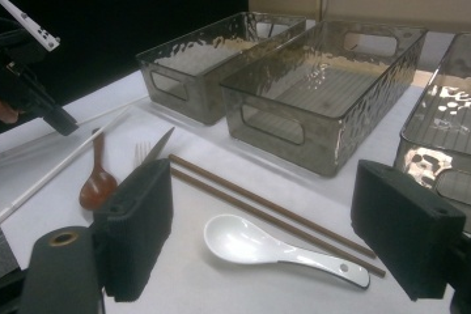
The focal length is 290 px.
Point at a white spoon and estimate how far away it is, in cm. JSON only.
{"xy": [240, 242], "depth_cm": 24.9}
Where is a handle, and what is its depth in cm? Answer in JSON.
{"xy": [334, 264], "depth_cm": 21.7}
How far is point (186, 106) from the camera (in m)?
0.413
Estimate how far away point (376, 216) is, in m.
0.090
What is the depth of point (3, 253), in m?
1.249
